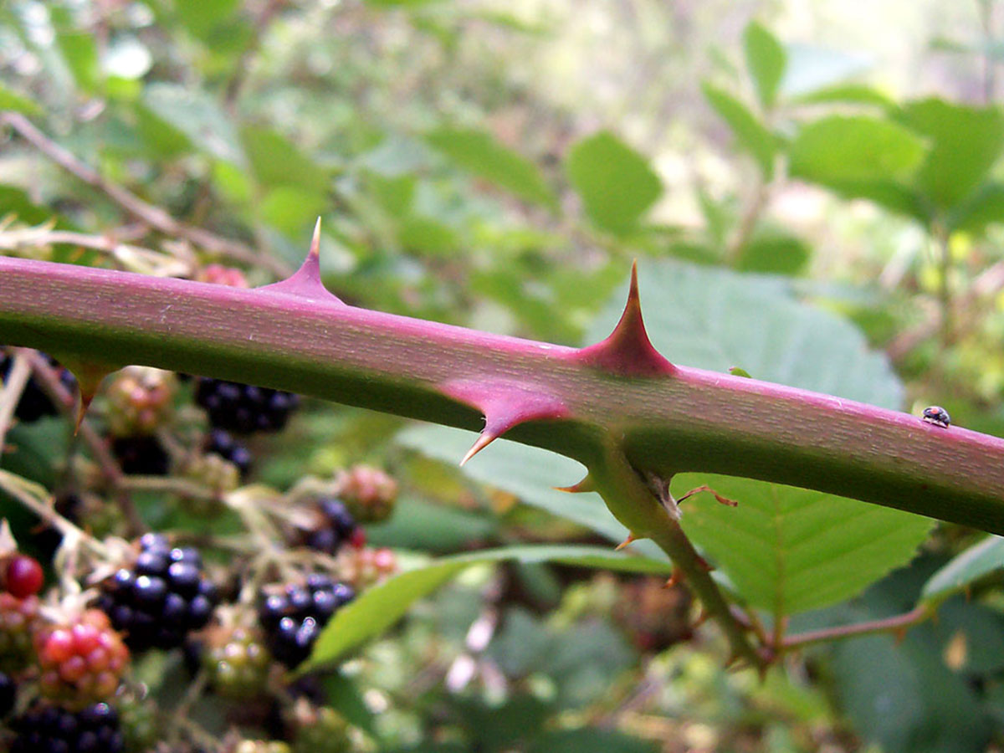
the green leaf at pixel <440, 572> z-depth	188 millimetres
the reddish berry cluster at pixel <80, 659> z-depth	174 millimetres
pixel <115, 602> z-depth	189 millimetres
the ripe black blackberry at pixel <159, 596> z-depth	185 millimetres
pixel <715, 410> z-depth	130 millimetres
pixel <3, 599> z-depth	178 millimetres
